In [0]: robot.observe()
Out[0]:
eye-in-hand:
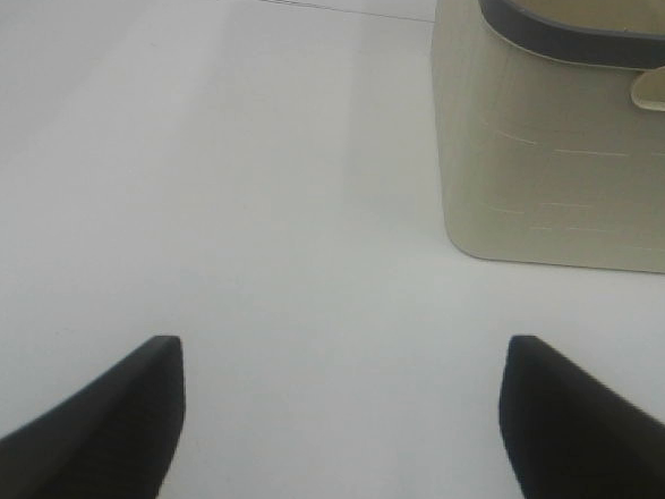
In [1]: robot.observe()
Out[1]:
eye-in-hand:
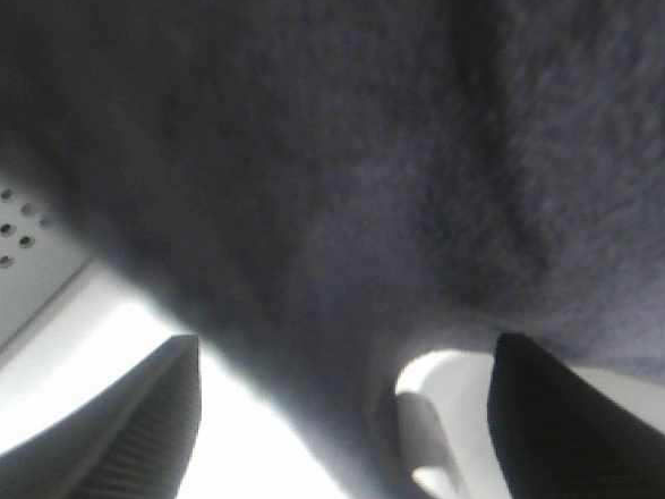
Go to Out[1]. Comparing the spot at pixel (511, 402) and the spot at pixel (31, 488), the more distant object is the spot at pixel (511, 402).
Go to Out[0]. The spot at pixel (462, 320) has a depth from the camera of 41.9 cm.
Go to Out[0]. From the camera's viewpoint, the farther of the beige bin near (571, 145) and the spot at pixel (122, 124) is the spot at pixel (122, 124).
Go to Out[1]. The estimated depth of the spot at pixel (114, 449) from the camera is 8.2 cm.
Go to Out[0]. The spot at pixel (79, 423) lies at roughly 8.3 cm from the camera.
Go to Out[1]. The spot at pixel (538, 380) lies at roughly 9.8 cm from the camera.
